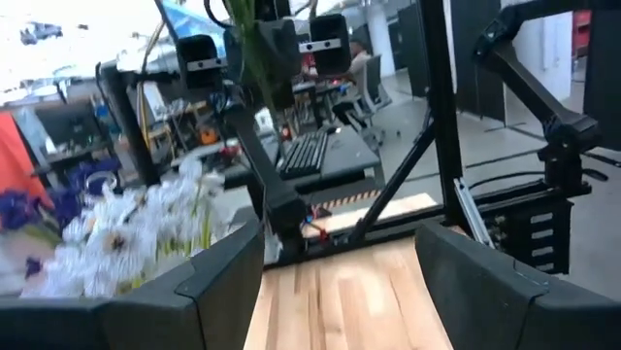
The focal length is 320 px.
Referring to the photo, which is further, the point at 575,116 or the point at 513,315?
the point at 575,116

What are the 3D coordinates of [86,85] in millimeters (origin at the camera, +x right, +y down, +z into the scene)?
(-3233, -1326, 4450)

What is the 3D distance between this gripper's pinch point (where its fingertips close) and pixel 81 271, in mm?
146

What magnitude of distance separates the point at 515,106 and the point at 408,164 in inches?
149.02

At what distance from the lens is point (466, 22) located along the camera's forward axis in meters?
3.64

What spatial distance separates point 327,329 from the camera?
1.639ft

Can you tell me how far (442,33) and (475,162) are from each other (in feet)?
8.77

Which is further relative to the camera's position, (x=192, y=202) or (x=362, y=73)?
(x=362, y=73)

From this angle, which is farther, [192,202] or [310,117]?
[310,117]

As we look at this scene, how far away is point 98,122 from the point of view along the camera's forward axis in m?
3.62

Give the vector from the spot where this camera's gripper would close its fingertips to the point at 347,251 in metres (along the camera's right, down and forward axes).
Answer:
(0.065, 0.140, 0.576)

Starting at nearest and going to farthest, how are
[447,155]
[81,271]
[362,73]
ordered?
1. [81,271]
2. [447,155]
3. [362,73]

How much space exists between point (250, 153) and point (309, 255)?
254 mm

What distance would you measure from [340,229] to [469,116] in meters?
4.16

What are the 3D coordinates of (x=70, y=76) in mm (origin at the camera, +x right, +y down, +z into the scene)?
(-3390, -1418, 4347)

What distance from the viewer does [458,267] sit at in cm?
8.1

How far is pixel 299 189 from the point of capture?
96.5 cm

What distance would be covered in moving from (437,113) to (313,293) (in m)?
0.41

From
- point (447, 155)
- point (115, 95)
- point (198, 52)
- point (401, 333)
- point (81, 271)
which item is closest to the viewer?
point (81, 271)

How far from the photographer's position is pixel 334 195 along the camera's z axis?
1009 mm

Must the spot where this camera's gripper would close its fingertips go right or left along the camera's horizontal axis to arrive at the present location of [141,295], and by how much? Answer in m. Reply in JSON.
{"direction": "left", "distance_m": 0.043}

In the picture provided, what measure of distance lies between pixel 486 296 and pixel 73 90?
559.0 centimetres

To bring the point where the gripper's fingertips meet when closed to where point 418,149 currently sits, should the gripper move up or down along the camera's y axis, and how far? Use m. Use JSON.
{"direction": "up", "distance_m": 0.075}

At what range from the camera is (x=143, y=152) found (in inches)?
39.68

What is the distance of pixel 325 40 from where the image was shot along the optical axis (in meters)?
0.34

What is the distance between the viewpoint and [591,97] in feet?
7.65

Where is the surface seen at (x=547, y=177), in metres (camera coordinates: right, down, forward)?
(0.514, -0.001, 0.683)
